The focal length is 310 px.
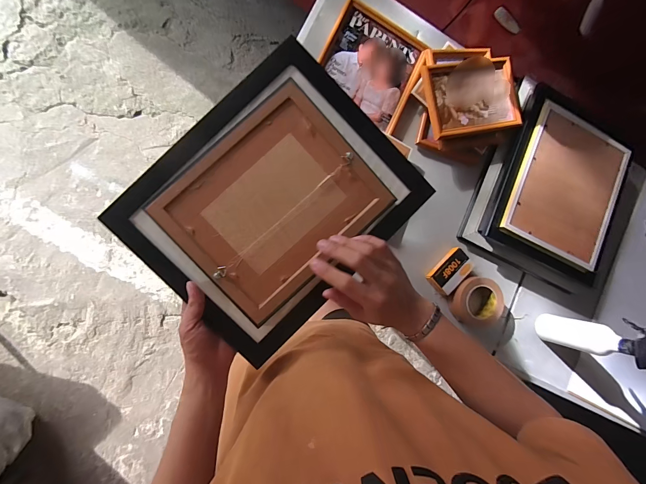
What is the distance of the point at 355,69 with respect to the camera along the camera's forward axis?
2.379ft

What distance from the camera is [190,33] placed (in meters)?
1.365

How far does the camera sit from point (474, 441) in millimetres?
289

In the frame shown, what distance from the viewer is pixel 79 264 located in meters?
1.247

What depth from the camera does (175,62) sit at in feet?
4.365

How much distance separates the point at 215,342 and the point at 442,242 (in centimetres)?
59.0

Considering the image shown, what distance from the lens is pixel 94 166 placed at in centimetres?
127.2

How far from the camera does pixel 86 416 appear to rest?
1229mm

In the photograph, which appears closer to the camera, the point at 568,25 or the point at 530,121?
the point at 530,121

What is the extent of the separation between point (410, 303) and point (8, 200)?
158.3 cm

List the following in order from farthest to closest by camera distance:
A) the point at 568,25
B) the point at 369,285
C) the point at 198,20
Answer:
the point at 198,20, the point at 568,25, the point at 369,285

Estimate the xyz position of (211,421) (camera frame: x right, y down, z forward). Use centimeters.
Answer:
(-14.2, 22.7, 39.3)

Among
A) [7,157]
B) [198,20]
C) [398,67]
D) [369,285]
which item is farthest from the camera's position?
[198,20]

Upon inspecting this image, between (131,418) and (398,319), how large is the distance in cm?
140.3

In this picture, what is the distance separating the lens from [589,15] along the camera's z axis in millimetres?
1042

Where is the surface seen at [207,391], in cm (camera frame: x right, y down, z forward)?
(-14.9, 19.3, 40.0)

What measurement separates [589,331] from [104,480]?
1.792 metres

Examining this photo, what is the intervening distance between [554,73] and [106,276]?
184.6 cm

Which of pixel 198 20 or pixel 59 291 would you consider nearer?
pixel 59 291

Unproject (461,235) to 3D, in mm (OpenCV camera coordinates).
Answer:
(342, -17, 768)

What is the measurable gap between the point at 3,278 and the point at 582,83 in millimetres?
2208

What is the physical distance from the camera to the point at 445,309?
0.759 meters

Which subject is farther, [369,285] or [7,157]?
[7,157]
